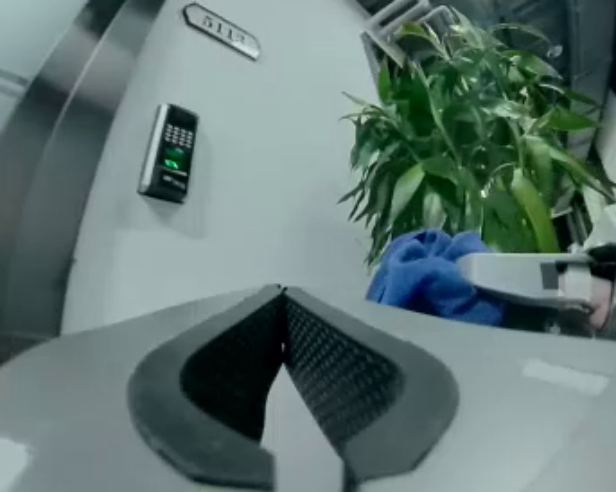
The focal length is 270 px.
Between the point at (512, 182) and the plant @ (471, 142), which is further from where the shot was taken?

the plant @ (471, 142)

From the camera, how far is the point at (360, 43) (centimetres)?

about 132.8 cm

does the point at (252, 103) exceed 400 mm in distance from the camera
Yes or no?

yes

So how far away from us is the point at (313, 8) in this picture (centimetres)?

about 100.6 cm

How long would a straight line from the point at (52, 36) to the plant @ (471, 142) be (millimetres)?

about 928 mm

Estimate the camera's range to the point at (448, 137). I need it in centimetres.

about 53.2 cm

